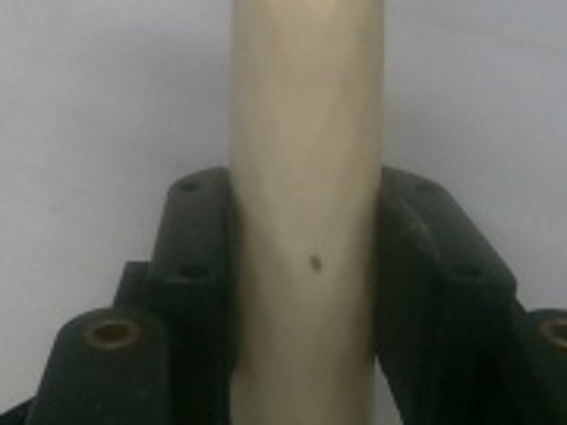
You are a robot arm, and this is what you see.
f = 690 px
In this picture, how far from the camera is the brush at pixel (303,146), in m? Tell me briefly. The distance from the camera to the brush at pixel (303,146) is 0.090 m.
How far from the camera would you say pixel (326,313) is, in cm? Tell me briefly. The z-distance from the camera to pixel (326,313) is 9.0 cm.
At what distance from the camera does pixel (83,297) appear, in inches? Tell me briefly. The distance between the lens and pixel (83,297) is 5.4 in.
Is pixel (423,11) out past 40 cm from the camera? No.
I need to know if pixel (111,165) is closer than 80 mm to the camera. No.
